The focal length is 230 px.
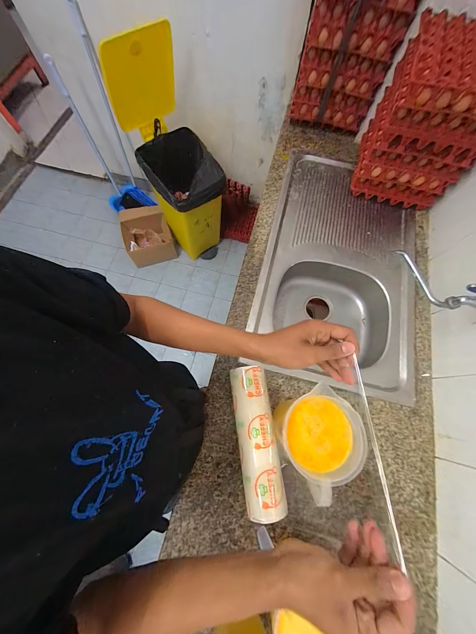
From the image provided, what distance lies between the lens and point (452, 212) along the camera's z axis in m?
0.743

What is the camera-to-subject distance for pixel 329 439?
0.450 metres

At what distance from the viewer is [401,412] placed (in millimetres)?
631

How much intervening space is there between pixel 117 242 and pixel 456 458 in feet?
6.904

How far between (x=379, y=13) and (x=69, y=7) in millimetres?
1382

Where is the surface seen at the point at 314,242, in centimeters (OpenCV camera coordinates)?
(26.9, -26.4, 82.1)

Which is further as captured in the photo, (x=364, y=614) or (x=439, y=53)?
(x=439, y=53)

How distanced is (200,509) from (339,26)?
1.385 m

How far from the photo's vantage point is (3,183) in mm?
1871

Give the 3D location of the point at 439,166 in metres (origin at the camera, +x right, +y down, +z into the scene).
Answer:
(0.608, -0.455, 0.703)

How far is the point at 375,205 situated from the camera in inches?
33.61

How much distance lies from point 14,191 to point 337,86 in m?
2.507

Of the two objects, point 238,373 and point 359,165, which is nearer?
point 238,373

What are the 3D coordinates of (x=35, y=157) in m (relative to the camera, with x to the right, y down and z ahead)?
(-1.744, -1.378, 2.007)

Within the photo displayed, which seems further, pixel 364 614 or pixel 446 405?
pixel 446 405

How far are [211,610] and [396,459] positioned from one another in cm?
54.4

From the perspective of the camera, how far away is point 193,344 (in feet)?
1.238

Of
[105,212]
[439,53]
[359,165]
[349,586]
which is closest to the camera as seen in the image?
[349,586]

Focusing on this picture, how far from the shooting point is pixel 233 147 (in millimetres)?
1431

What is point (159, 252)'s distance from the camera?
171.0 cm

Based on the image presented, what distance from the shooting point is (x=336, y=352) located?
1.031 ft

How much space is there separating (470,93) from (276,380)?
32.45 inches

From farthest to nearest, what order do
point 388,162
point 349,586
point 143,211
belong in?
point 143,211 → point 388,162 → point 349,586
